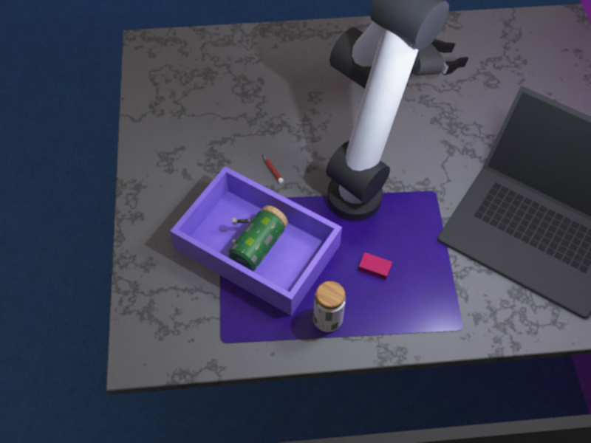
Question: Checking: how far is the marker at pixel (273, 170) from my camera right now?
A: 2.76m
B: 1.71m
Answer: B

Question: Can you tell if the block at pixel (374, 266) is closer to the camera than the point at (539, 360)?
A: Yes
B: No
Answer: A

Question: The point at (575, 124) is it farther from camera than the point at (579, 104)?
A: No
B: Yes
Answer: A

